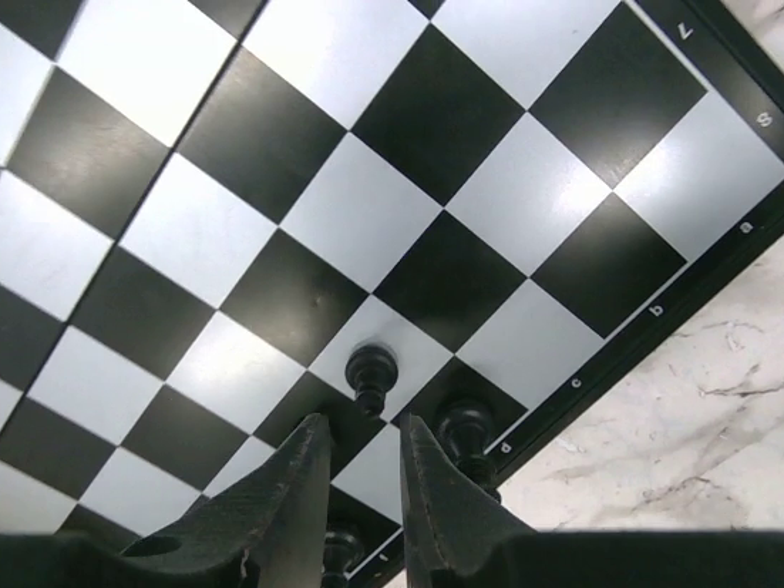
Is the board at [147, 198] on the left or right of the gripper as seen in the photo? My answer: left.
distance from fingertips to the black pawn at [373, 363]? Distance is 3.6 centimetres.
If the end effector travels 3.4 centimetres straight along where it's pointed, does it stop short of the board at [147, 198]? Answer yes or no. Yes.
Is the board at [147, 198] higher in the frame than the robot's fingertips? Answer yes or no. Yes.
